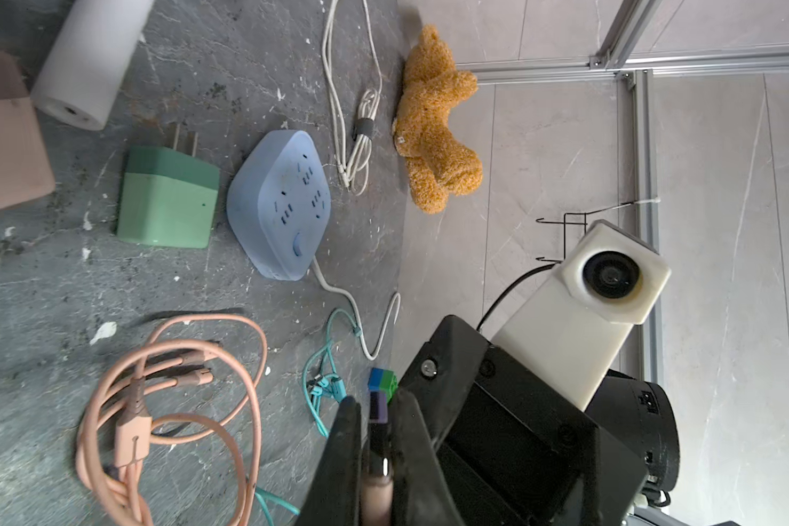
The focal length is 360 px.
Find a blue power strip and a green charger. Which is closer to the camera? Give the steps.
Blue power strip: pixel (280, 202), depth: about 26.3 cm
Green charger: pixel (166, 199), depth: about 17.6 cm
Depths: 17.6 < 26.3
Closer: green charger
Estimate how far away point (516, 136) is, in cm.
80.4
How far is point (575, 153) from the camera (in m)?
0.759
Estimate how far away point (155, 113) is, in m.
0.197
